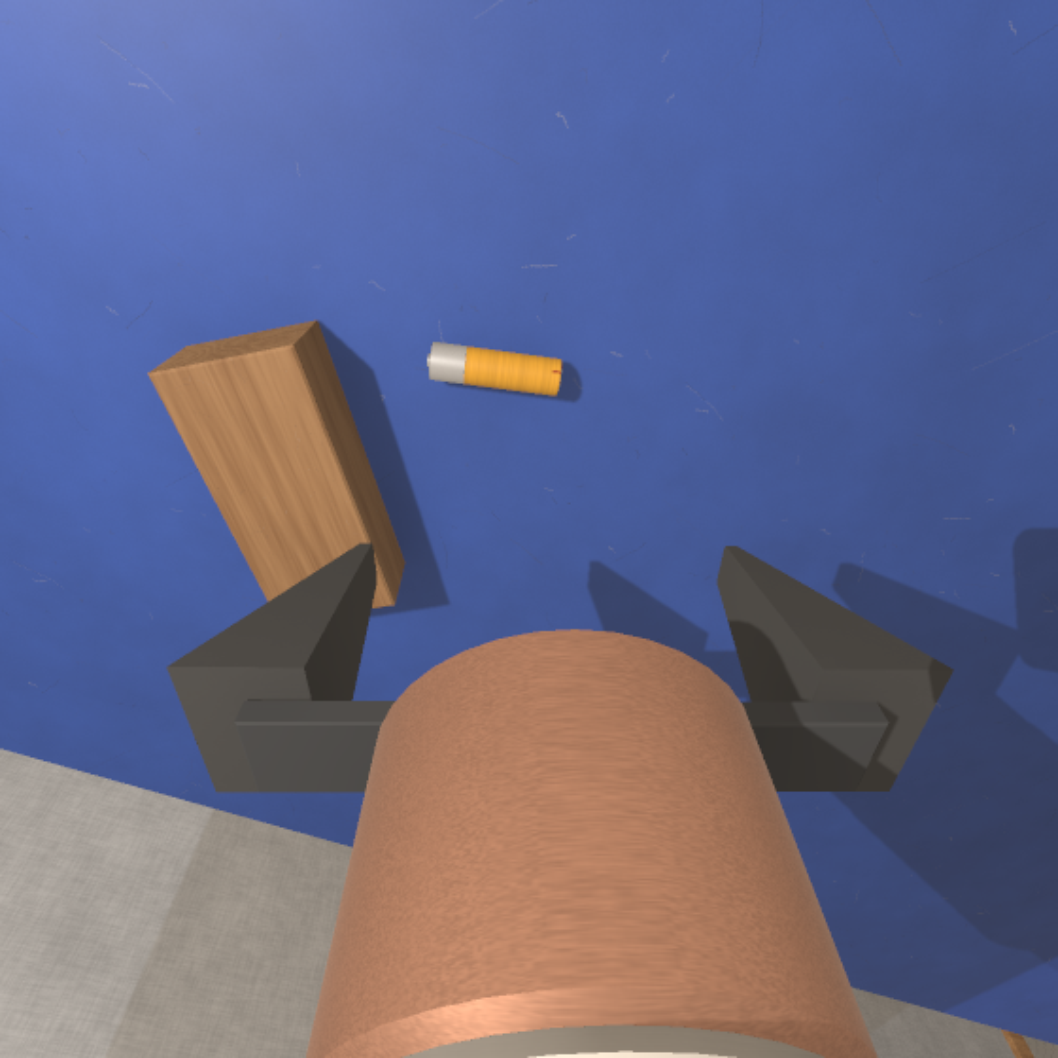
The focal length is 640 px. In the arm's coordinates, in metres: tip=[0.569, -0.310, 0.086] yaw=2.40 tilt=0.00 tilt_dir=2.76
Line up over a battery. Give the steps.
Battery: pixel (494, 369)
Spot straight below the gripper: (537, 415)
Gap right in the image ~ -0.017 m
Gap up in the image ~ 0.024 m
Image right, in the arm's axes = (cos(yaw), sin(yaw)) = (cos(2.40), sin(2.40)) = (-0.737, 0.675)
Image up, in the arm's axes = (-sin(yaw), cos(yaw)) = (-0.675, -0.737)
Move = gap right * image right + gap up * image up = -0.017 * (-0.737, 0.675) + 0.024 * (-0.675, -0.737) = (-0.004, -0.029) m
Target = tip + move = (0.569, -0.310) + (-0.004, -0.029) = (0.565, -0.339) m
Distance to move = sqrt((-0.004)**2 + (-0.029)**2) = 0.029 m
Lined up already (within 0.02 m)? 0.029 >= 0.02, so no
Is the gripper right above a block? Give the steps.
Block: pixel (280, 454)
Spot straight below the gripper: (537, 415)
Gap right in the image ~ -0.096 m
Gap up in the image ~ -0.003 m
Image right, in the arm's axes = (cos(yaw), sin(yaw)) = (cos(2.40), sin(2.40)) = (-0.737, 0.675)
Image up, in the arm's axes = (-sin(yaw), cos(yaw)) = (-0.675, -0.737)
Move = gap right * image right + gap up * image up = -0.096 * (-0.737, 0.675) + (-0.003) * (-0.675, -0.737) = (0.073, -0.063) m
Target = tip + move = (0.569, -0.310) + (0.073, -0.063) = (0.642, -0.373) m
Distance to move = sqrt(0.073**2 + (-0.063)**2) = 0.096 m
Lined up (within 0.02 m)? 0.096 >= 0.02, so no
